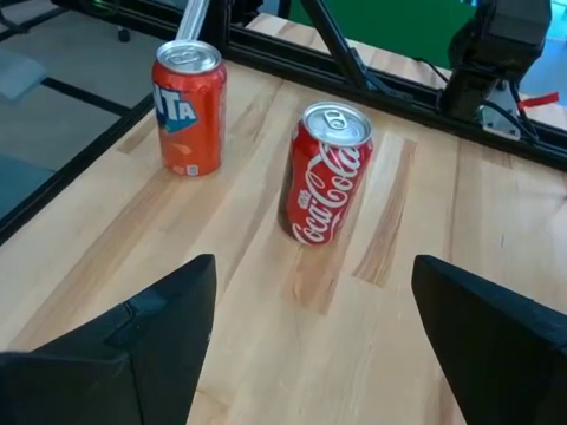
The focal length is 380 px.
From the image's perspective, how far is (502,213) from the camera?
43.3cm

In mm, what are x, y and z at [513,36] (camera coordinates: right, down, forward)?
(255, -196, 415)

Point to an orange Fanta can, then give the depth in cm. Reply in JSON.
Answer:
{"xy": [187, 108], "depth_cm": 33.2}

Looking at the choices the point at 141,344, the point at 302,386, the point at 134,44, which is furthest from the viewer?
the point at 134,44

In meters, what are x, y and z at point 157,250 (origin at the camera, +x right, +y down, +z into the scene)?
(-0.111, 0.034, 0.342)

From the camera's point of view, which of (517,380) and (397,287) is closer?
(517,380)

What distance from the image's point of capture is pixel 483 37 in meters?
0.424

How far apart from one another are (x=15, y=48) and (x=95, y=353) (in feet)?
8.494

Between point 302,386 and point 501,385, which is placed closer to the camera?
point 501,385

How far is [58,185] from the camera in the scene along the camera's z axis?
14.63 inches

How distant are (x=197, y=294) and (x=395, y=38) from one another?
1446 mm

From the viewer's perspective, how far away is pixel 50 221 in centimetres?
34.6

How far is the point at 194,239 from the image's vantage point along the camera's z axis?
14.01 inches

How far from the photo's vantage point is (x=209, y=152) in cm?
38.0

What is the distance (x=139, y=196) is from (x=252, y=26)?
0.408 meters

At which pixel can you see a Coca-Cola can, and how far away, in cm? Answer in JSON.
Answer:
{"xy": [328, 172], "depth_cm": 29.0}

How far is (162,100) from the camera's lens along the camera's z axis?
1.094ft

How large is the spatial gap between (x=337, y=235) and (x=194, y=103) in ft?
0.597

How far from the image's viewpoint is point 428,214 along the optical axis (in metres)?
0.417
